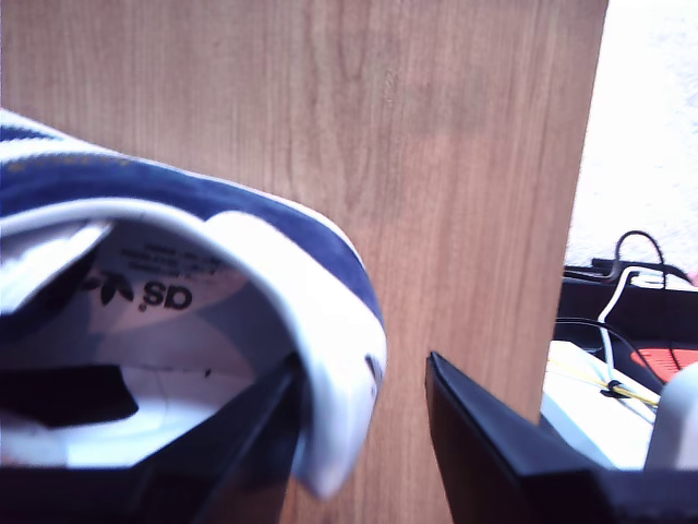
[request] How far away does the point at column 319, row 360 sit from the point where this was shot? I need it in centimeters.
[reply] 11.1cm
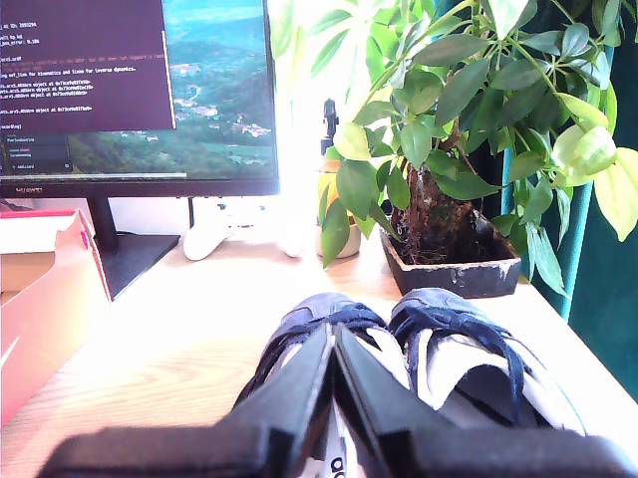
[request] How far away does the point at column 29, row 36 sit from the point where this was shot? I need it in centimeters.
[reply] 44.4cm
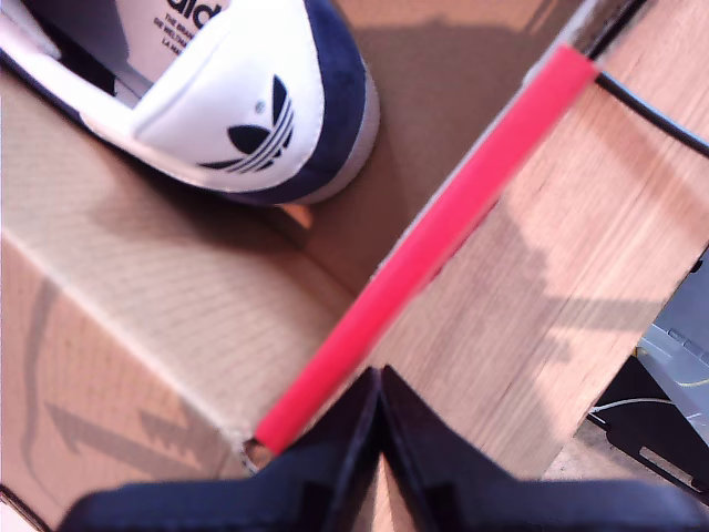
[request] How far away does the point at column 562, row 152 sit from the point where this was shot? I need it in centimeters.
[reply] 17.4cm
